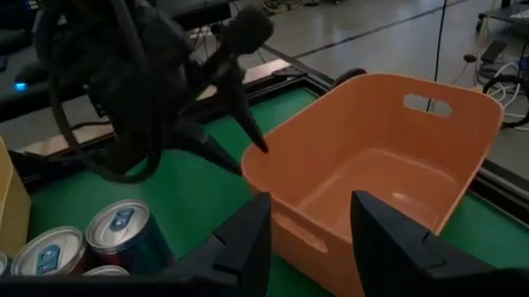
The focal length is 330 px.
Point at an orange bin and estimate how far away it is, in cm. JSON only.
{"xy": [362, 142], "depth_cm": 50.1}
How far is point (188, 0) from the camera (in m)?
0.956
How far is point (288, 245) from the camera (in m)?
0.329
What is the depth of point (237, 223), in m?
0.081
